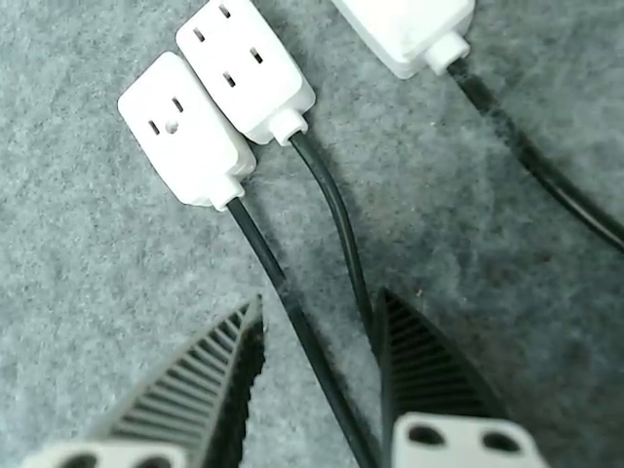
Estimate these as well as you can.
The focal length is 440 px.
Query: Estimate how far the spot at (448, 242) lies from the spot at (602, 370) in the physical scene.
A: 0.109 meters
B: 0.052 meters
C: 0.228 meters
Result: B: 0.052 meters
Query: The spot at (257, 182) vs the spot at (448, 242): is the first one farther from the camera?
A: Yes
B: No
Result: A: Yes
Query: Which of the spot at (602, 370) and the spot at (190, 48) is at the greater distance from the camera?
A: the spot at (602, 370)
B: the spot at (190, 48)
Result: B: the spot at (190, 48)
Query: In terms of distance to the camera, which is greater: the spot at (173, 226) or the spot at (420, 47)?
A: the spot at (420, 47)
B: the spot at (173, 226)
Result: B: the spot at (173, 226)
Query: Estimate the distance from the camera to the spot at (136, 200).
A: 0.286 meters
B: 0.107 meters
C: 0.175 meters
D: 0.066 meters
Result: C: 0.175 meters
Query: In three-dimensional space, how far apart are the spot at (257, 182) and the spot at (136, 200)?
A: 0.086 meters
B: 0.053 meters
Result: B: 0.053 meters
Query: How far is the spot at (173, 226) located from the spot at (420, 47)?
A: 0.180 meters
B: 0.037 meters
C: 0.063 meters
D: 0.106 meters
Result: D: 0.106 meters
